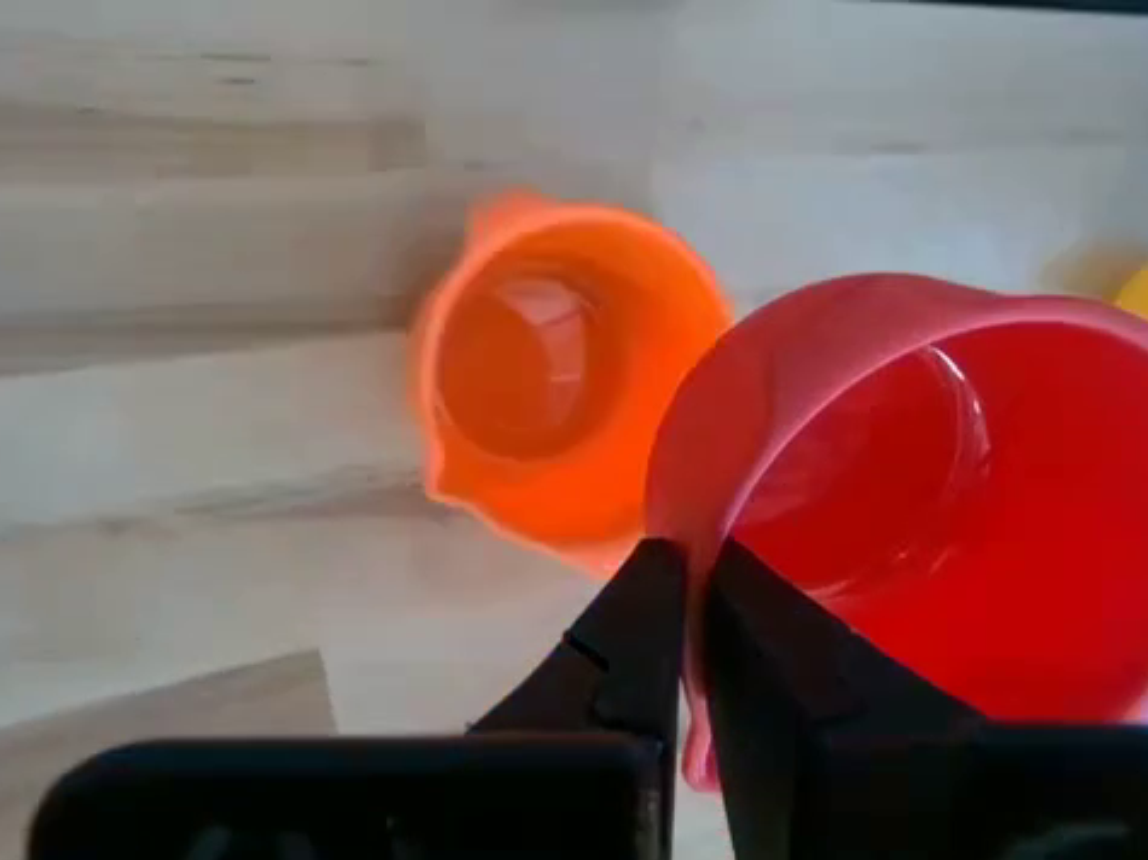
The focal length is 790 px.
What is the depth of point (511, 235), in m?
0.182
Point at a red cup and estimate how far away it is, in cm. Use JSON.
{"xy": [955, 445], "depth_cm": 14.7}
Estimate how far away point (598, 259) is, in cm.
20.8
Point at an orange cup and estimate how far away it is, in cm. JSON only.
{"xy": [576, 312], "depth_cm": 23.3}
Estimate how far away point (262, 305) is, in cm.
20.7
